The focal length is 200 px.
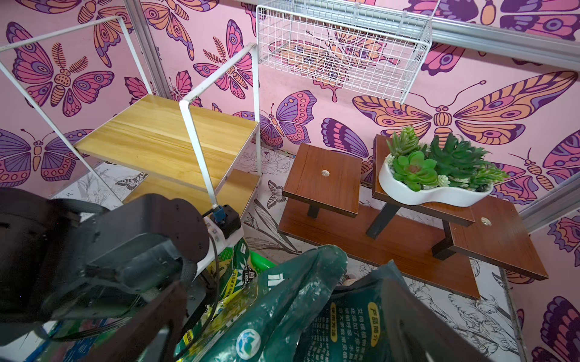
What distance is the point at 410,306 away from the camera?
3.06 inches

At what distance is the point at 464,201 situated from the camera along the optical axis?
307 mm

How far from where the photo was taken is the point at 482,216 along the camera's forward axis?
402 mm

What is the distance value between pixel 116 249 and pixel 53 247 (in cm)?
4.8

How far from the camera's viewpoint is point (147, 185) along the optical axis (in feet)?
1.756

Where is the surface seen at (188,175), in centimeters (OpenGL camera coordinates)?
(-16.4, 0.3, -34.8)

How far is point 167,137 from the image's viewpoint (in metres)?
0.404

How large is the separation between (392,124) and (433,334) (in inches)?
22.00

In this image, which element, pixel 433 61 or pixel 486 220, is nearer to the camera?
pixel 486 220

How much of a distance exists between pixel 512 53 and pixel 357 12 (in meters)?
0.269

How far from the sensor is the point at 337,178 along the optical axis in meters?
0.433

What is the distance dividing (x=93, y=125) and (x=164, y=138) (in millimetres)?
428

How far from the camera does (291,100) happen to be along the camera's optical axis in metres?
0.612

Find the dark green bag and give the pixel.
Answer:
(352, 339)

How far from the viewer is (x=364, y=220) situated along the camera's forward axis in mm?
553

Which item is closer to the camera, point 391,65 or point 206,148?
point 206,148

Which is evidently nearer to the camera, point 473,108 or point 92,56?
point 473,108

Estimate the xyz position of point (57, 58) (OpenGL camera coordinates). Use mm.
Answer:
(-573, 280, -512)
